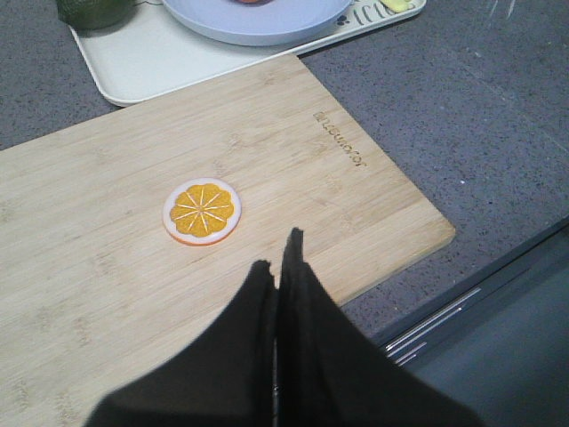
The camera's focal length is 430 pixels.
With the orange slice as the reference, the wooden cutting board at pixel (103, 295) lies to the left in the picture.
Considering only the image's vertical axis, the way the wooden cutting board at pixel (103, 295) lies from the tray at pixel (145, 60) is down.
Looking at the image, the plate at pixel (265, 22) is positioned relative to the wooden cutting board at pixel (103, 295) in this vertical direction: up.
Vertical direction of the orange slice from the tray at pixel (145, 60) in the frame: down
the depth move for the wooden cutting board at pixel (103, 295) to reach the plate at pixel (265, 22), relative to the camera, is farther
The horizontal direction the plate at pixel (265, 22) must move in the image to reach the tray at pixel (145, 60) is left.
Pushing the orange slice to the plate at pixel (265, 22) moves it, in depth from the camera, farther
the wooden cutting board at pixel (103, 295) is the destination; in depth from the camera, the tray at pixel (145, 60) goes closer
